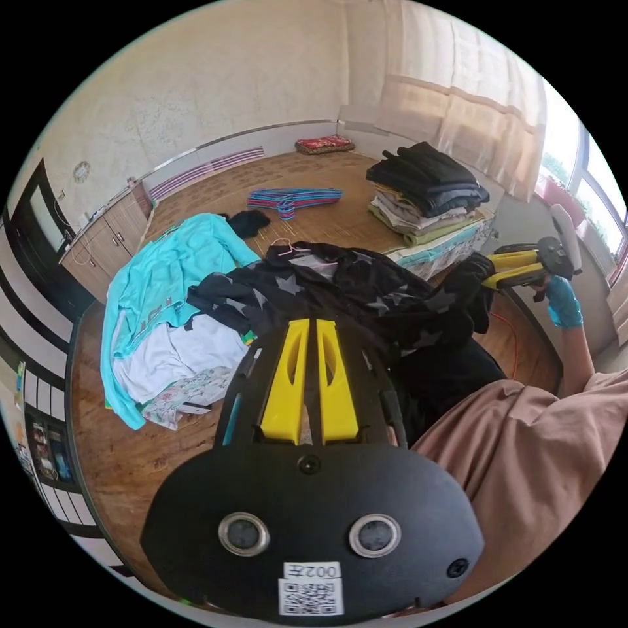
Prompt: camera to the surface at (222, 457) distance pls
(A) 4.5 cm (B) 1.3 cm (C) 8.5 cm (D) 2.4 cm
Response: A

Prompt: Pick the farther one: the surface at (290, 167) or the surface at (311, 153).
(A) the surface at (290, 167) (B) the surface at (311, 153)
Response: B

Prompt: Give me the depth of the surface at (361, 455).
(A) 9.6 cm (B) 4.7 cm
Response: B

Prompt: how far the surface at (241, 182) from the surface at (311, 153)
(A) 199.7 cm (B) 45.7 cm (C) 21.9 cm (D) 95.6 cm
Response: D

